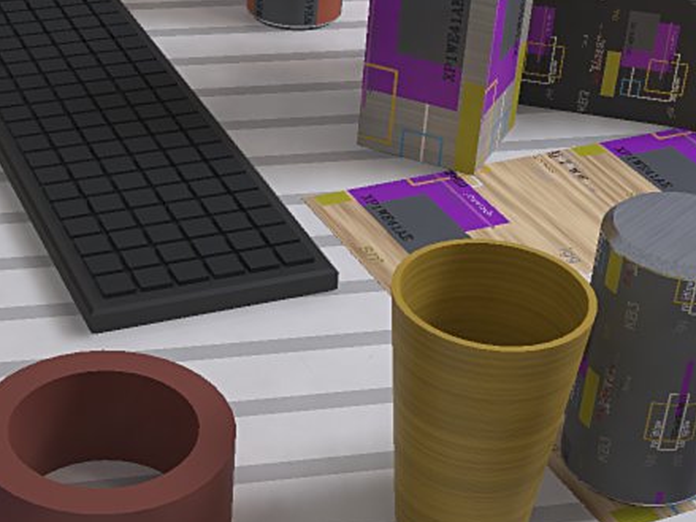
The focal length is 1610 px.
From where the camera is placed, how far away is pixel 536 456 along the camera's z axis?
63.0 centimetres

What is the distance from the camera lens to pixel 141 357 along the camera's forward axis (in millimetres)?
676

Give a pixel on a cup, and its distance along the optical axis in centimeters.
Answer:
[479,394], 60.0 centimeters

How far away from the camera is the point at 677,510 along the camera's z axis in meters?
0.69

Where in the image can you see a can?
[661,346]

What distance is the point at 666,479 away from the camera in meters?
0.68

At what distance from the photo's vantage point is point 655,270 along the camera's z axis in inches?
24.84

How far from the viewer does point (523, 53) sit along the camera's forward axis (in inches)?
37.96

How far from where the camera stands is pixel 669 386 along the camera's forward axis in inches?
25.78
